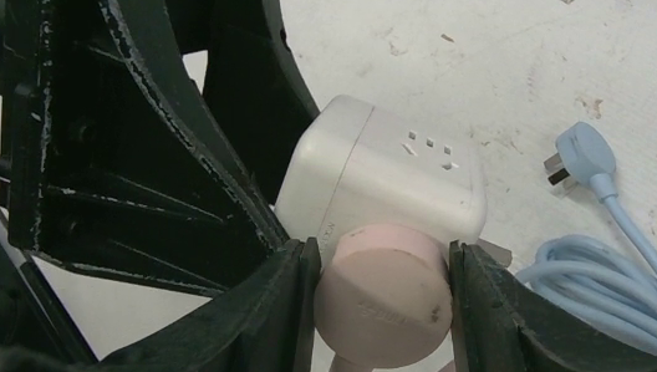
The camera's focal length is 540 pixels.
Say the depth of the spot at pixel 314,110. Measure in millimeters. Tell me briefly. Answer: The spot at pixel 314,110 appears at a camera distance of 213 millimeters.
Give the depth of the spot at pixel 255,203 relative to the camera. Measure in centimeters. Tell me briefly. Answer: The spot at pixel 255,203 is at a depth of 15 centimeters.
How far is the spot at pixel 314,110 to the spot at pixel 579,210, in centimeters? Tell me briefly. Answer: Going straight from the spot at pixel 314,110 to the spot at pixel 579,210 covers 19 centimeters.
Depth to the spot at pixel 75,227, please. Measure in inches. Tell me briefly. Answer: The range from the camera to the spot at pixel 75,227 is 6 inches.
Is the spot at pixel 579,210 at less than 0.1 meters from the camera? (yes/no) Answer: No
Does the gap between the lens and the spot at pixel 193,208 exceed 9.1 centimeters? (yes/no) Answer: Yes
